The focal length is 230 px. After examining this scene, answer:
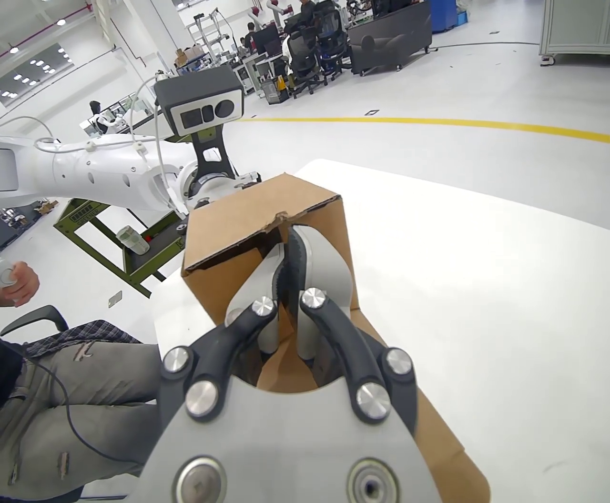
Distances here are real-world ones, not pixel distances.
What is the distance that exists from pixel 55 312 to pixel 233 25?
21.384 ft

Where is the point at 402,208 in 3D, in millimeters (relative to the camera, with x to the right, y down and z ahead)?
(204, -70, 419)

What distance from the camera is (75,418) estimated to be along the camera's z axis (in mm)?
452

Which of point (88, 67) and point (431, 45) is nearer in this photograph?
point (431, 45)

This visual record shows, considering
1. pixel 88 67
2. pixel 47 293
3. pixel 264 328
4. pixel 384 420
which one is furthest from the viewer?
pixel 88 67

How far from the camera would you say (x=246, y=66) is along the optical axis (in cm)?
412.4

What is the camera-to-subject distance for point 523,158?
1.191 m

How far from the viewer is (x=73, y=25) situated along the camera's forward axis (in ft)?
13.167

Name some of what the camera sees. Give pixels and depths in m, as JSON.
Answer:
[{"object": "carton", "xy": [223, 229], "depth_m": 0.121}]

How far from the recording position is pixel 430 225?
14.53 inches

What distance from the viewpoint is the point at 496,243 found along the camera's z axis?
0.998ft

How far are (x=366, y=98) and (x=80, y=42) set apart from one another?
600.3cm

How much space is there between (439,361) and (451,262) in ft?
0.461

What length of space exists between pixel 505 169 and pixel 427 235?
1363 mm

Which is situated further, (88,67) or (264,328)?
(88,67)

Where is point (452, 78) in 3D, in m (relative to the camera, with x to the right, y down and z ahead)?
(1.760, -1.850, 2.314)

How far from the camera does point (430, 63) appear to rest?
114.96 inches

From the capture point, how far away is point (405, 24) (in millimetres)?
2949
